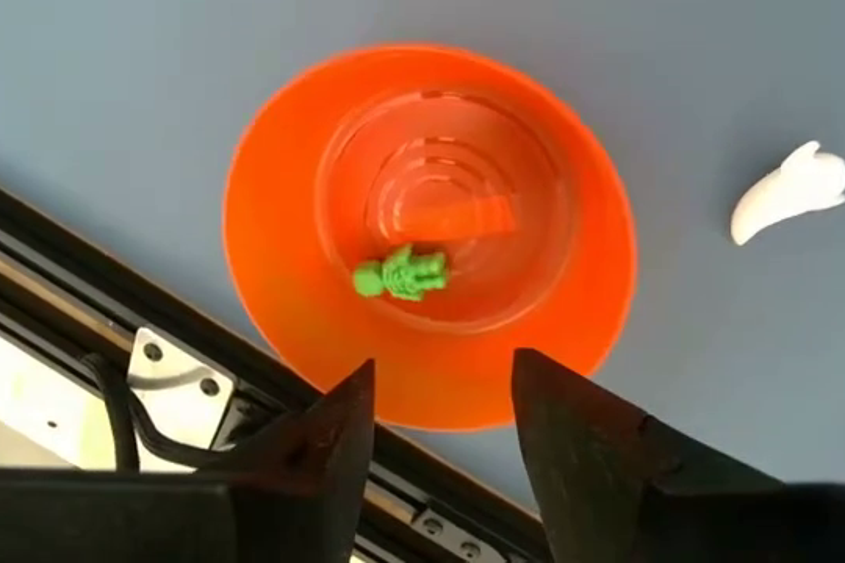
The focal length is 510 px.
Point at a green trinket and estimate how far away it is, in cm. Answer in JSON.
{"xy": [401, 277], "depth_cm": 18.2}
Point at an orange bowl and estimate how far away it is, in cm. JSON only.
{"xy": [271, 313], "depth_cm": 17.2}
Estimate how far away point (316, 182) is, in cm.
17.8
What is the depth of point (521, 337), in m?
0.18
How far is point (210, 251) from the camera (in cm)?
21.6
